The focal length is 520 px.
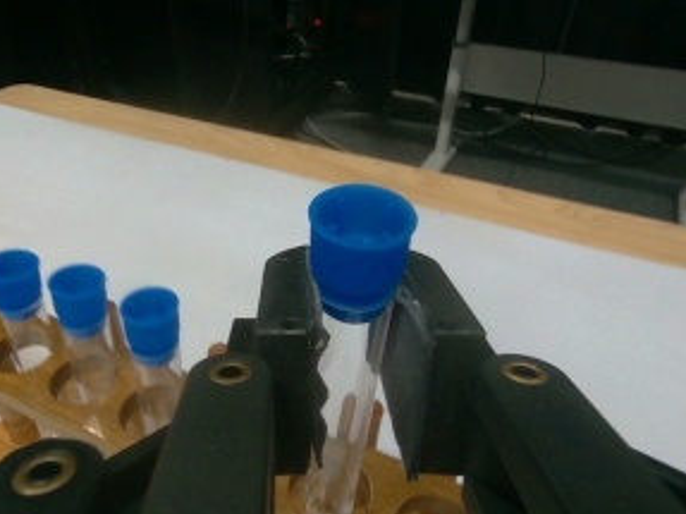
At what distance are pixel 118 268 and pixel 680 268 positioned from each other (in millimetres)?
383

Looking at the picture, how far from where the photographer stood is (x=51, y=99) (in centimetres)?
61.8

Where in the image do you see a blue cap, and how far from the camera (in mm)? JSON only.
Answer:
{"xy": [359, 292], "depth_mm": 74}

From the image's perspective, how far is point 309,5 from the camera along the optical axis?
2002mm

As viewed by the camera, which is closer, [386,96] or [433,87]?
[386,96]

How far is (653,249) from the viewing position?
42.2cm

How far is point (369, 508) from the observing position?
139mm

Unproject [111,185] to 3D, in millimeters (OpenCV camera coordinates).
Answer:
(-198, -61, 427)

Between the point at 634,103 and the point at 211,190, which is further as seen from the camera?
the point at 634,103

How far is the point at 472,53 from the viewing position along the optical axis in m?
1.62

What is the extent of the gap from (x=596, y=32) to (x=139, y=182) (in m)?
1.70

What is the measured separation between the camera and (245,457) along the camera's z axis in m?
0.05

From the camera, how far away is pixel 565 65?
1.55 metres

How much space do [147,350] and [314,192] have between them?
0.995 feet

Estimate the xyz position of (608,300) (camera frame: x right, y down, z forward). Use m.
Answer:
(0.167, 0.028, 0.345)

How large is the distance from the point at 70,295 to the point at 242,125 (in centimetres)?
160.3

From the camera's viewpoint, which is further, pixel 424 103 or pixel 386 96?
pixel 424 103

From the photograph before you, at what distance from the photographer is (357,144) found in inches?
74.66
